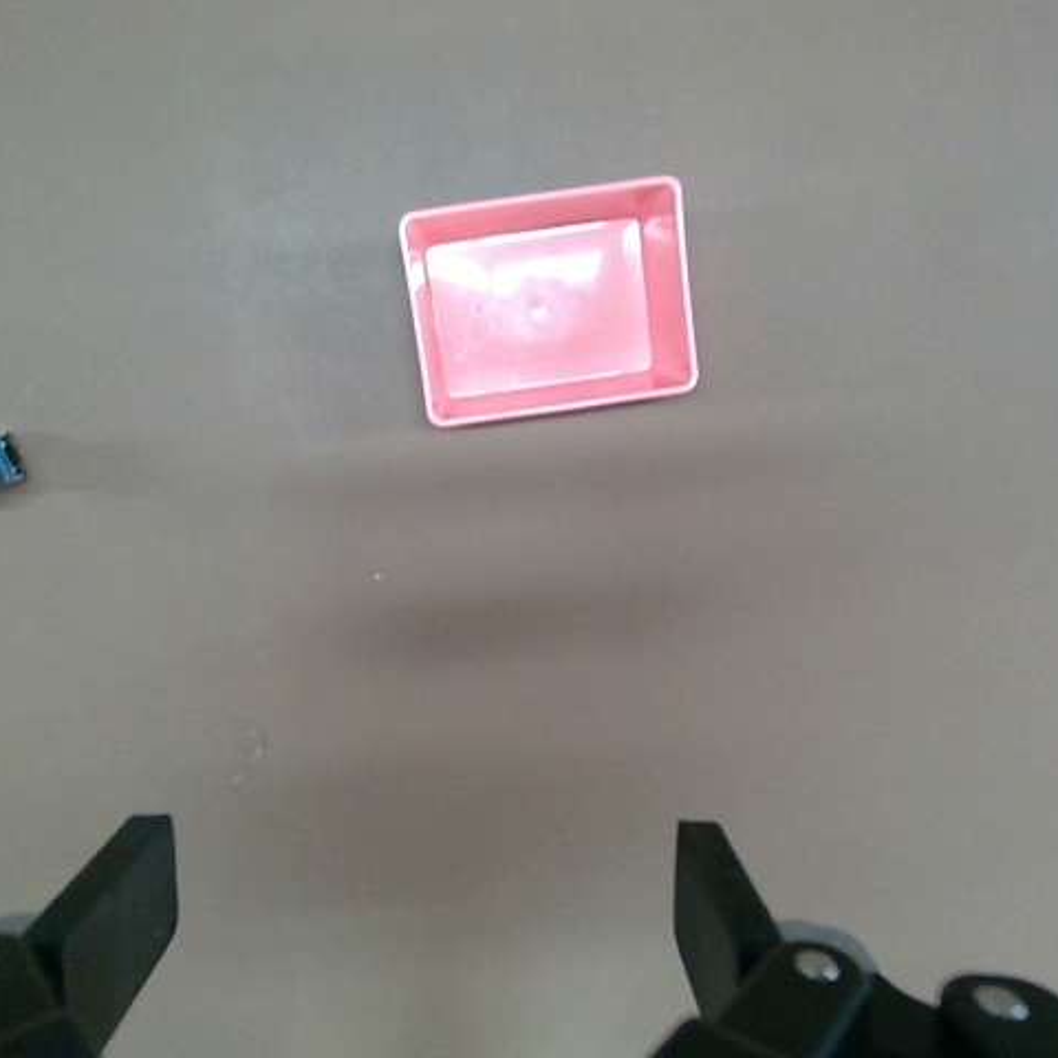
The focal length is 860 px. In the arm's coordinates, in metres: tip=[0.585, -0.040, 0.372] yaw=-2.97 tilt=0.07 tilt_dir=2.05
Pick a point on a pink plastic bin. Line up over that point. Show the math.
Pink plastic bin: at (552, 298)
Where the gripper would land: (454, 520)
Error right in the picture ≈ 0.061 m
Error up in the picture ≈ 0.134 m
Picture right, in the arm's axes = (cos(yaw), sin(yaw)) = (cos(-2.97), sin(-2.97)) = (-0.985, -0.171)
Picture up, in the arm's axes = (-sin(yaw), cos(yaw)) = (0.171, -0.985)
Move = error right · picture right + error up · picture up = 0.061 · (-0.985, -0.171) + 0.134 · (0.171, -0.985) = (-0.037, -0.142) m
Target = tip + move = (0.585, -0.040) + (-0.037, -0.142) = (0.548, -0.182) m
Distance to move = √((-0.037)² + (-0.142)²) = 0.147 m
Lined up already (within 0.02 m)? 0.147 ≥ 0.02, so no
